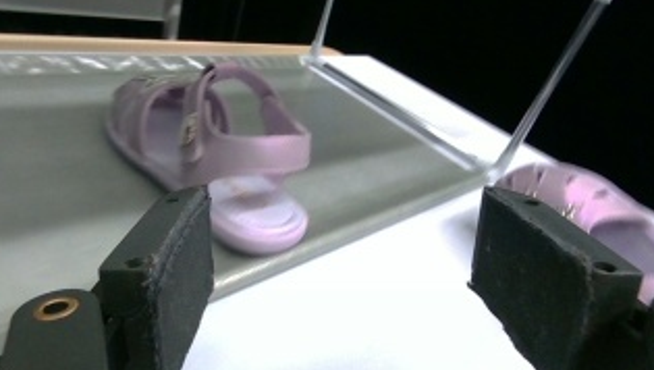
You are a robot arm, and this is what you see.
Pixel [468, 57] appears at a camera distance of 1.369m.
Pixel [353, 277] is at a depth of 0.252m.
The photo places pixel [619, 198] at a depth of 0.289m.
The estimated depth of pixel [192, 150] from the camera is 0.222m.
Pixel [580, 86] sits 1.220m from the camera.
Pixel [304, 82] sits 0.475m from the camera.
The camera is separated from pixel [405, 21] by 1.498m.
